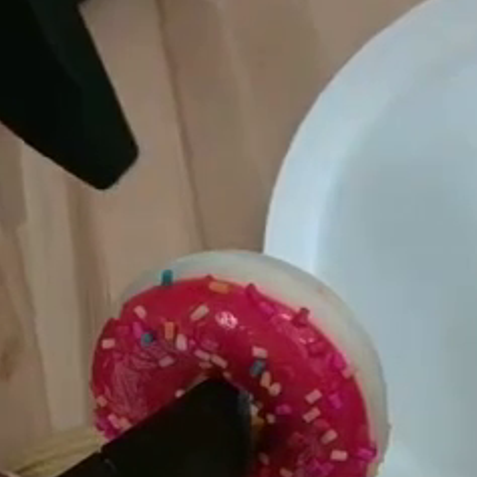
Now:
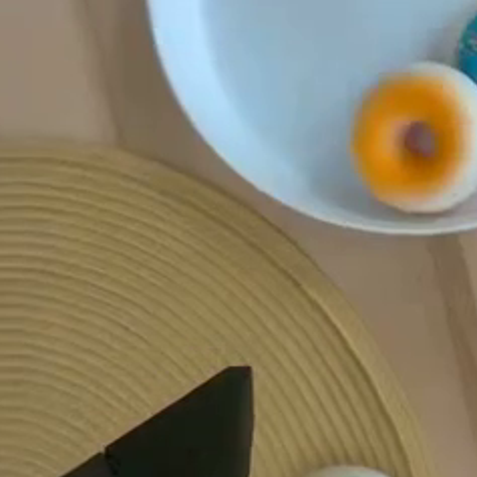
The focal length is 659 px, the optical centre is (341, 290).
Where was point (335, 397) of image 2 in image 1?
out of view
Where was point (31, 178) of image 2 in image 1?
hidden
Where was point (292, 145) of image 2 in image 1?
[408, 433]
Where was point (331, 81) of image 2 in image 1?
[444, 363]
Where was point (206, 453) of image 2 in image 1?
on the gripper
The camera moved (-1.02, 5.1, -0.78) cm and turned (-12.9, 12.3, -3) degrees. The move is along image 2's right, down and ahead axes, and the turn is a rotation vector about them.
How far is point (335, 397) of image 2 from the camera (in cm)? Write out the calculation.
Same point in image 1: out of view, so can't triangulate
Depth ≈ 24.5 cm
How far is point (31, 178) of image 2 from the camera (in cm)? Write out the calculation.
Same point in image 1: hidden, so can't triangulate
Depth ≈ 26.9 cm
